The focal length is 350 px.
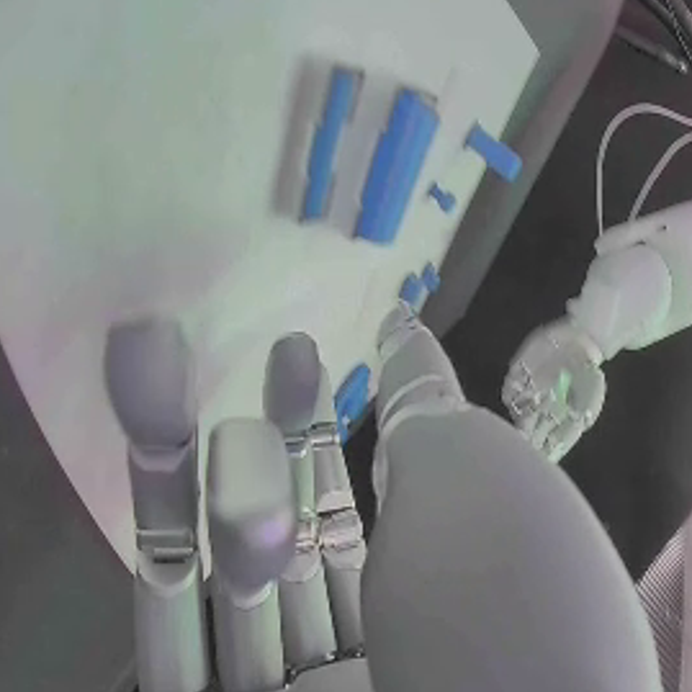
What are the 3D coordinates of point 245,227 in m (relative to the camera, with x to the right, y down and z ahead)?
(-0.041, -0.039, 0.141)

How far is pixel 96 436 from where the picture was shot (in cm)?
12.3

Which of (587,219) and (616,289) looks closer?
(616,289)

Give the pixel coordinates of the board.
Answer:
(181, 65)

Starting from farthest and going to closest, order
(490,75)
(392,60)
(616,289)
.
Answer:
1. (616,289)
2. (490,75)
3. (392,60)

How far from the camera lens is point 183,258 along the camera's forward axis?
0.406ft

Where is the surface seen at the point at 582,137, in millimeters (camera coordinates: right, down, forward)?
(456, -371, 582)

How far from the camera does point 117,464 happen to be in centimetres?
13.9

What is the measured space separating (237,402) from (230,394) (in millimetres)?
13

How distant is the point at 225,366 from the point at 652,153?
0.804 m

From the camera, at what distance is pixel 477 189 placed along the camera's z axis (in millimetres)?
372

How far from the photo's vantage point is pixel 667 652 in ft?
2.839

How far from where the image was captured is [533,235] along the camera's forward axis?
0.703 m

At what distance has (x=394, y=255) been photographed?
27.4 centimetres

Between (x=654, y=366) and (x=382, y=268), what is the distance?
875mm

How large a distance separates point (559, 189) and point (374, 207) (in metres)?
0.677

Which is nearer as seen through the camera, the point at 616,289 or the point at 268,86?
the point at 268,86

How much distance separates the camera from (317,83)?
126mm
